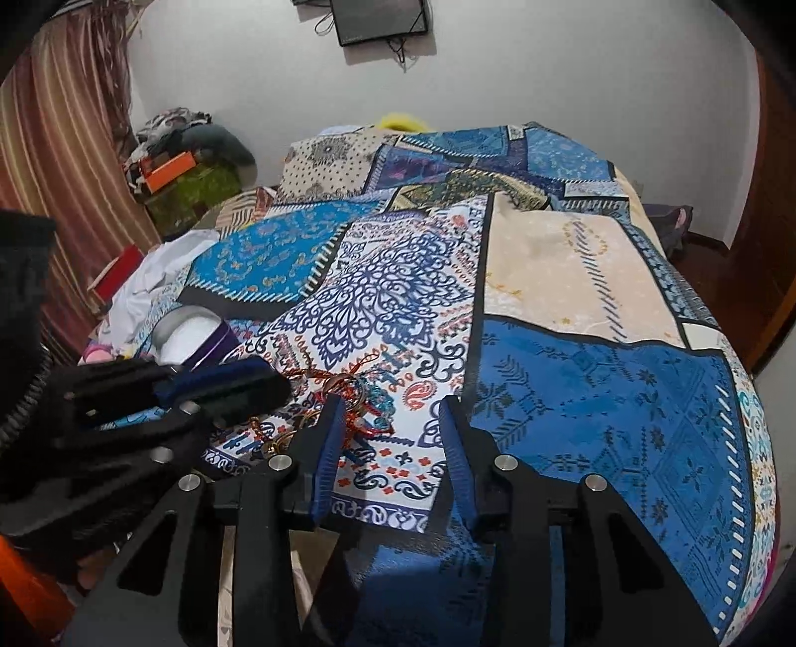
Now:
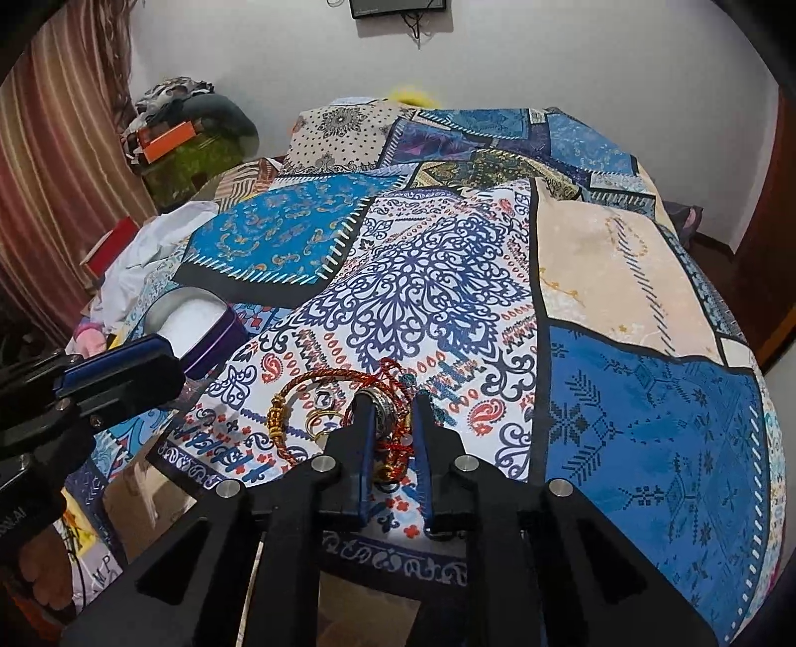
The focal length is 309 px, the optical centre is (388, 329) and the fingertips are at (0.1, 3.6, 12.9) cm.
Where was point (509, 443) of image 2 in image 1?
[437, 416]
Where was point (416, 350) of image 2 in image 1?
[364, 343]
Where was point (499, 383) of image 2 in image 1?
[431, 367]
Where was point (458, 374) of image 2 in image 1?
[398, 361]
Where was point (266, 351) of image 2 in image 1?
[250, 353]
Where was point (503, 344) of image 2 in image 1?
[438, 336]
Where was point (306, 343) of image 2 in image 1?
[281, 344]
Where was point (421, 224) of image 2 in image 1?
[386, 243]
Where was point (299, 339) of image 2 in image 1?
[276, 341]
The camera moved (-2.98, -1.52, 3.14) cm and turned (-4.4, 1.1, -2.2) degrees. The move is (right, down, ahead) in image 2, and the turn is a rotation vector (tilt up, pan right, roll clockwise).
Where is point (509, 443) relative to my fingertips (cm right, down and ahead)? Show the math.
Match in image 1: (437, 416)
Lens distortion: too large to triangulate
Estimated depth ≈ 11.0 cm
Right of the camera ≈ 4.8 cm
Down from the camera ≈ 4.5 cm
Offset = (right, down, depth) − fingertips = (4.8, 4.5, 11.0) − (0.1, 3.6, 12.9) = (4.7, 0.9, -1.9) cm
Between the fingers? maybe
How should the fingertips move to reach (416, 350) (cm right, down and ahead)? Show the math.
Match in image 1: (364, 343)
Lens distortion: small
With the camera's turn undone = (364, 343) rotated by (4.4, -1.1, 2.2) degrees = (358, 318)
Disparity in x = 358 − 416 = -58 px
Pixels from centre = 358 − 388 = -30 px
Depth = (focal length × move right − pixels from centre × move ahead) / disparity = (309 × (-2.98) − (-30) × 3.14) / (-58) = (-920.82 − (-94.2)) / (-58) = -826.62 / (-58) = 14.3 cm
Right of the camera = (x − centre x) × depth / focal length = (416 − 388) × 14.3 / 309 = 1.3 cm
Down from the camera = (y − centre y) × depth / focal length = (350 − 329) × 14.3 / 309 = 1.0 cm
Offset = (right, down, depth) − fingertips = (1.3, 1.0, 14.3) − (0.1, 3.6, 12.9) = (1.2, -2.6, 1.4) cm
Between the fingers? no
